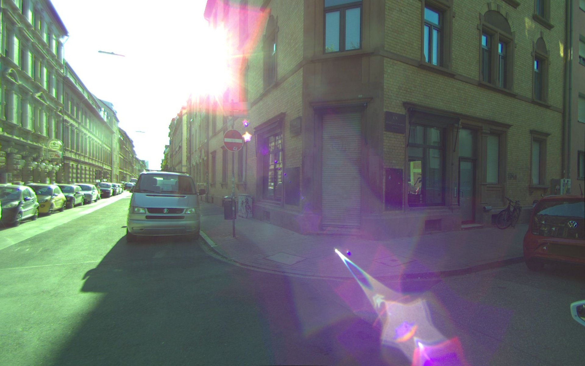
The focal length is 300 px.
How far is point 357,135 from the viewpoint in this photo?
815 centimetres

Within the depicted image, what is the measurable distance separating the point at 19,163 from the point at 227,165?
15.5 m

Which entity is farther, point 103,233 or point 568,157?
point 568,157

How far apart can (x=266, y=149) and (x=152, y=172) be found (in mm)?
4614

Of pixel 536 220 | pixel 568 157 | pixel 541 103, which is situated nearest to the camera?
pixel 536 220

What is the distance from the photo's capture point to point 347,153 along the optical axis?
825cm

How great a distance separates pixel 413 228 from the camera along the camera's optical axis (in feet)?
28.3

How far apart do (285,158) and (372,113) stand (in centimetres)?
311

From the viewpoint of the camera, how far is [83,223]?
10.2m

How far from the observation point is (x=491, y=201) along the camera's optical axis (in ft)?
36.2

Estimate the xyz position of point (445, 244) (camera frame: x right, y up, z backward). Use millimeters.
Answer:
(3574, -1335, -7091)

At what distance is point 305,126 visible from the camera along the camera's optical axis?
332 inches

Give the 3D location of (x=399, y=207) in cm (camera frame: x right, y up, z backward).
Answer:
(294, -61, -842)

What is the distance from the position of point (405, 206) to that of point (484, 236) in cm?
223

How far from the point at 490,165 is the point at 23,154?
91.7ft

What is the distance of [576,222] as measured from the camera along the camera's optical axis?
5171 millimetres

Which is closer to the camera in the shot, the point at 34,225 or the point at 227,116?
the point at 34,225

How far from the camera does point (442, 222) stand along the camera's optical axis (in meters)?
9.34

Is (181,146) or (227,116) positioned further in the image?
(181,146)

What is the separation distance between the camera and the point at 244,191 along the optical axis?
12.6 meters

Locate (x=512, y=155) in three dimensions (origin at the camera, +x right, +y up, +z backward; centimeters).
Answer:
(848, 112, -1168)

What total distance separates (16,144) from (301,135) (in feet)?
70.2

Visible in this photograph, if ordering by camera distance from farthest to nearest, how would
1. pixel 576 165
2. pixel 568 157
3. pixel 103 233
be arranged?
pixel 576 165 > pixel 568 157 > pixel 103 233
